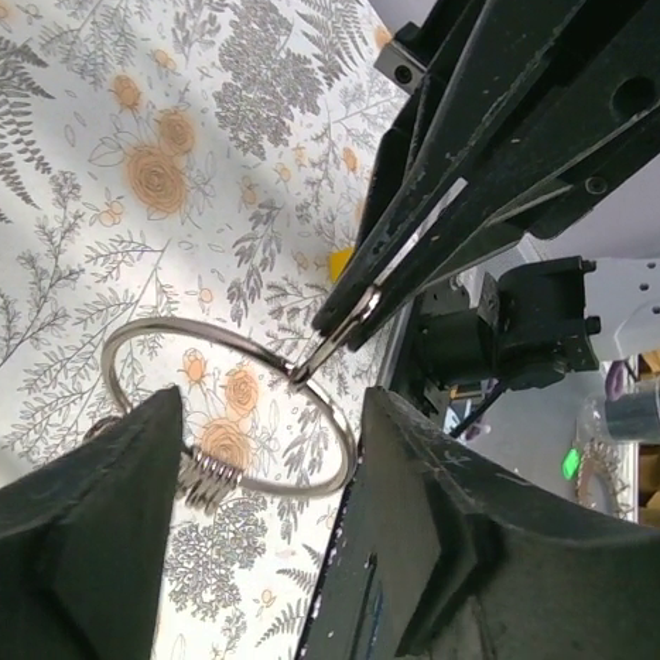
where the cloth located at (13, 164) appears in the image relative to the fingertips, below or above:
above
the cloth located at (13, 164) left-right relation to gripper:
left
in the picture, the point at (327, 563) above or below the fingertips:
below
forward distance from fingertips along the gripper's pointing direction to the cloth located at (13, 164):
0.18 meters
